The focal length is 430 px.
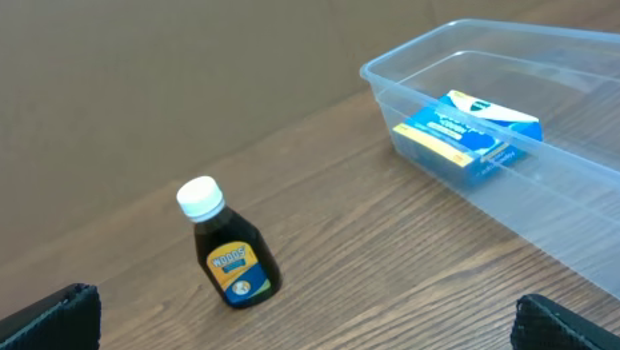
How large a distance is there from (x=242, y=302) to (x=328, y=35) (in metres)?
0.39

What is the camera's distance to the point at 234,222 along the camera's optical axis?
324 mm

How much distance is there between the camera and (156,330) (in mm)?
372

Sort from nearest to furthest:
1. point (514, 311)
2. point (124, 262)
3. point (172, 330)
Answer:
1. point (514, 311)
2. point (172, 330)
3. point (124, 262)

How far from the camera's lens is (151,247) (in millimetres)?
486

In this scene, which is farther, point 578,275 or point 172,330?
point 172,330

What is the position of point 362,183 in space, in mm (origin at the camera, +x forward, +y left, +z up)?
(441, -53, -8)

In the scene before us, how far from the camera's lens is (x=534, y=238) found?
0.30m

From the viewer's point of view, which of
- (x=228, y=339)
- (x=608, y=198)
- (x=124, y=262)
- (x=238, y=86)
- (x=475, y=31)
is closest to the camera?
(x=608, y=198)

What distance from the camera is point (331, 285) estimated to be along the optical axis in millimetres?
343

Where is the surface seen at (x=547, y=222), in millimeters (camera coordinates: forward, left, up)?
(274, -149, -30)

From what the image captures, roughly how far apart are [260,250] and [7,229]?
43.3cm

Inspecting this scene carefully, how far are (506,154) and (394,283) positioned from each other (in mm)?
122

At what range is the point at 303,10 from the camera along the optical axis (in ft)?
1.86

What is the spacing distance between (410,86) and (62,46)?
40.5cm

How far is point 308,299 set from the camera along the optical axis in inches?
13.36

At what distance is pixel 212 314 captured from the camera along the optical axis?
14.32 inches

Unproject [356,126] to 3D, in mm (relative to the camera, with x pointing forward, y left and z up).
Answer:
(550, -59, 62)

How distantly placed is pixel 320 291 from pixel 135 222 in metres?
0.32

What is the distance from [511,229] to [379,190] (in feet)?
0.43

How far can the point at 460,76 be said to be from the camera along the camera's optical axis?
452 millimetres

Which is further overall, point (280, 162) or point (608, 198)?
point (280, 162)

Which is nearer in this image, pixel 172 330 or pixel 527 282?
pixel 527 282
